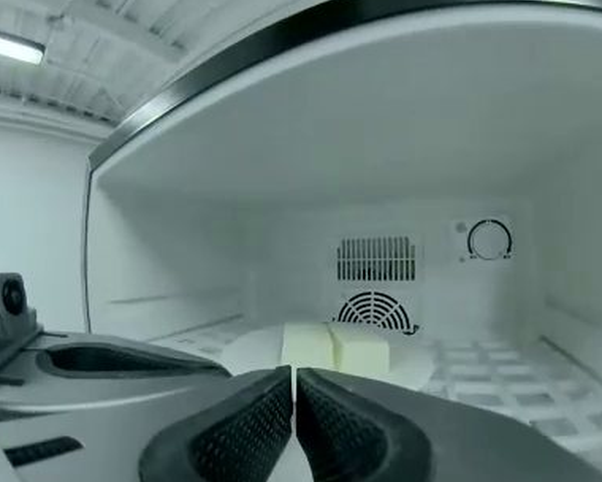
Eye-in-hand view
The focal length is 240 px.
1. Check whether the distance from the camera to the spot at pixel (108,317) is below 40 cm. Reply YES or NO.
YES
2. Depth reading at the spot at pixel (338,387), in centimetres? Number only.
8.0
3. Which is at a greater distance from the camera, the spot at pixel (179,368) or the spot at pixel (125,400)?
spot at pixel (179,368)
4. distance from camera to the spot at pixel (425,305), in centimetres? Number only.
24.3
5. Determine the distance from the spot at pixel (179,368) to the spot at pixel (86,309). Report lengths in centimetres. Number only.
14.8
